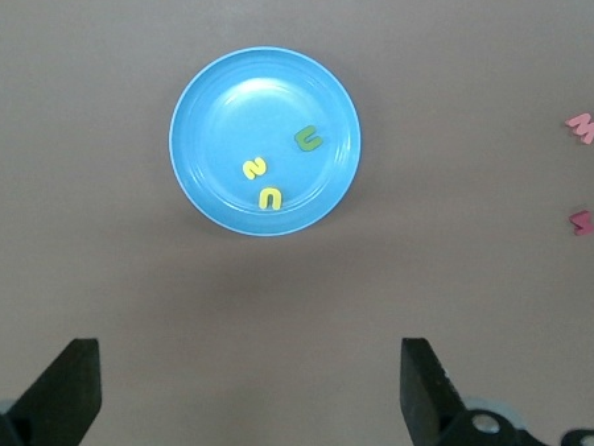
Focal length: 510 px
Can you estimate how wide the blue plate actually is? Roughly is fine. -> 197 mm
